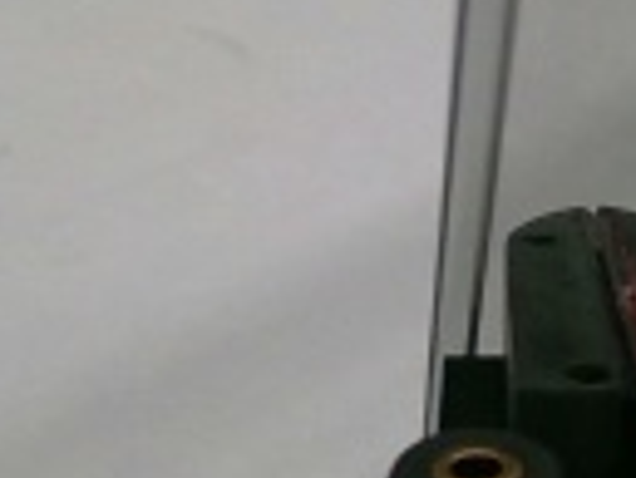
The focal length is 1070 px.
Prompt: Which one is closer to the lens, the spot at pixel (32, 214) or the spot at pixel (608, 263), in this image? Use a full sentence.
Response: When the spot at pixel (32, 214) and the spot at pixel (608, 263) are compared by distance to the camera, the closer is the spot at pixel (608, 263).

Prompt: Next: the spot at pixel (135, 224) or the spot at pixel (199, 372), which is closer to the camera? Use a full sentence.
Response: From the camera's viewpoint, the closer of the spot at pixel (135, 224) and the spot at pixel (199, 372) is the spot at pixel (199, 372).

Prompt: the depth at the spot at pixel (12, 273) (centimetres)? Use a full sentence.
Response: The spot at pixel (12, 273) lies at roughly 21.9 cm from the camera.

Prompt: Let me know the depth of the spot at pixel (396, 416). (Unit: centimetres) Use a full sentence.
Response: Along the camera's viewing axis, the spot at pixel (396, 416) is 19.3 cm out.

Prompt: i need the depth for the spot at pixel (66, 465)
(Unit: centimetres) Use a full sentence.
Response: The camera is separated from the spot at pixel (66, 465) by 18.4 cm.

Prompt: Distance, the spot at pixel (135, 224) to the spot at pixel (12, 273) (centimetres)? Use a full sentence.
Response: Measured in 3D, the distance from the spot at pixel (135, 224) to the spot at pixel (12, 273) is 2.7 cm.

